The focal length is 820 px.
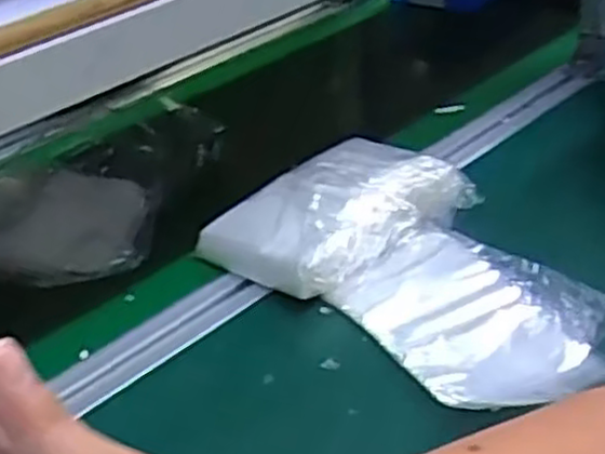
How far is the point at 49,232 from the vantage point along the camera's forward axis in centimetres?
64.5

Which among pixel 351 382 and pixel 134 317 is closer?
pixel 351 382

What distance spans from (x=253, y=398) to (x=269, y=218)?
0.15 m

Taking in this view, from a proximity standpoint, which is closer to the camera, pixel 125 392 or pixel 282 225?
pixel 125 392

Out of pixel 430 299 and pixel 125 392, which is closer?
pixel 125 392

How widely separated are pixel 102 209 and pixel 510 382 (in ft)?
1.15

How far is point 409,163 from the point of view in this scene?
25.08 inches

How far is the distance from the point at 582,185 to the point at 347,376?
0.30 metres

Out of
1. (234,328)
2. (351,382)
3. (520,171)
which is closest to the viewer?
(351,382)

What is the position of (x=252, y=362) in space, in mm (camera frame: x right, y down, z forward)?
(-33, 88, 537)

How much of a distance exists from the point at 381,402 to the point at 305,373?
0.06 meters

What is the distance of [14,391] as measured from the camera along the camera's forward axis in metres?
0.25

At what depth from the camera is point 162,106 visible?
2.389ft

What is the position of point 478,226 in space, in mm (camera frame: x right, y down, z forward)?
(137, 0, 648)

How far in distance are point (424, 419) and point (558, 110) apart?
43.2cm

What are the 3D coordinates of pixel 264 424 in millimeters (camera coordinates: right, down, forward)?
(-23, 120, 500)

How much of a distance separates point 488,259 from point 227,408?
22.3 centimetres

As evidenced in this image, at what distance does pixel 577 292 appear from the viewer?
553 mm

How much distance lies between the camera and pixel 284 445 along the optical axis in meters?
0.49

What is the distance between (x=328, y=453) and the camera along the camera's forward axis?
1.571 ft

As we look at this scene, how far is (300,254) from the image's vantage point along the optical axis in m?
0.57

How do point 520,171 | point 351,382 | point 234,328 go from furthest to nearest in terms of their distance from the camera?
1. point 520,171
2. point 234,328
3. point 351,382

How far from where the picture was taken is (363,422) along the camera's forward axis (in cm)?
48.8
